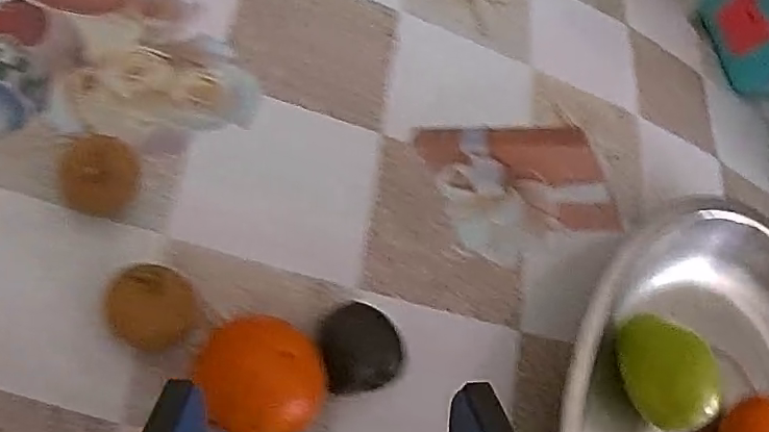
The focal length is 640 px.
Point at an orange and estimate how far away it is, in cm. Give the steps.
Position in the image: (261, 379)
Endpoints: (204, 345), (318, 412)
Size in the image = √((318 - 204)² + (412 - 345)²) = 132 px
True size ≈ 3.7 cm
Depth = focal length × true size / size in the image = 640 × 3.7 / 132 = 17.9 cm
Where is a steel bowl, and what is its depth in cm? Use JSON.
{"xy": [707, 267], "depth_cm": 26.5}
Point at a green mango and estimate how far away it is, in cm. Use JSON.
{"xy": [672, 379], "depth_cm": 21.3}
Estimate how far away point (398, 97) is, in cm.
24.8
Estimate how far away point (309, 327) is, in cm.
20.8
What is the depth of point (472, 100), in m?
0.26
